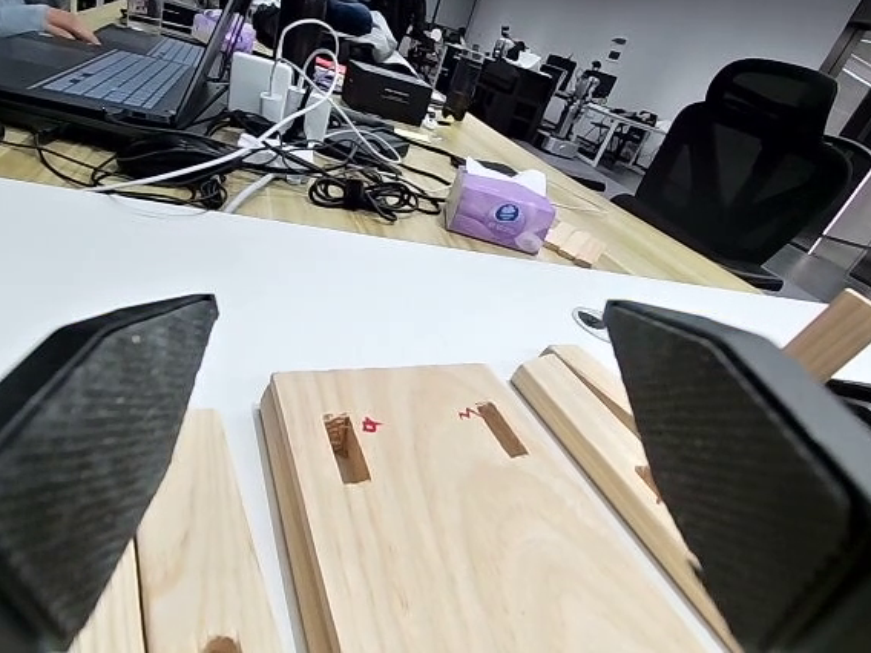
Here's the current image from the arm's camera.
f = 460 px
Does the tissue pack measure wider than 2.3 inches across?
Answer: Yes.
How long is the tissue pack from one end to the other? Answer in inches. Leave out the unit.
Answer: 5.3
